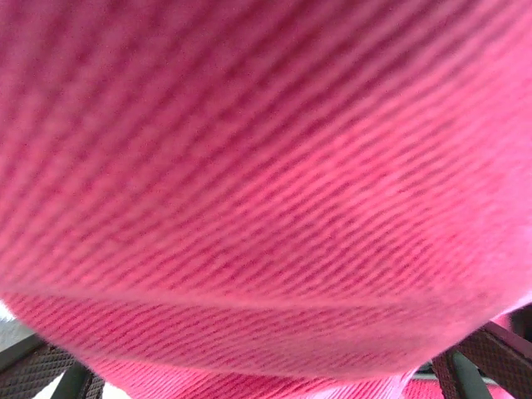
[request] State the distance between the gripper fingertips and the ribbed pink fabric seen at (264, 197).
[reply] approx. 58 mm
